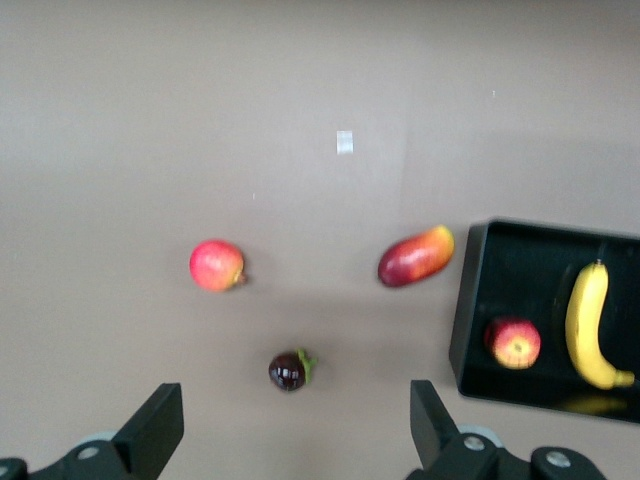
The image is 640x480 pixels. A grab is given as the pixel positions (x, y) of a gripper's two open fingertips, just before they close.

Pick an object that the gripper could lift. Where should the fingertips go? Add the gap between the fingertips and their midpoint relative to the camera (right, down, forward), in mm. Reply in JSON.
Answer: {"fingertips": [[483, 353], [534, 321]], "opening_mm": 86, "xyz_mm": [273, 137, 566]}

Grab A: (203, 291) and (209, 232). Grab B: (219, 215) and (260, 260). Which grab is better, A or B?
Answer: A

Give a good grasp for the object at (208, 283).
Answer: [[206, 237], [230, 292]]

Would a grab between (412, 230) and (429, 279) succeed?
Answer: Yes

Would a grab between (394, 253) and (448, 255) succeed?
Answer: No

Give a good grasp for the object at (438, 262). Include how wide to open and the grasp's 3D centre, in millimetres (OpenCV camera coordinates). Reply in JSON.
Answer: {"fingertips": [[404, 232], [425, 282]], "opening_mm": 81, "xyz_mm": [135, 19, 569]}

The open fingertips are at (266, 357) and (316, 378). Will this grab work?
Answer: Yes

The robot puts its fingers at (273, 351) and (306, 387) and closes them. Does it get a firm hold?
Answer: Yes

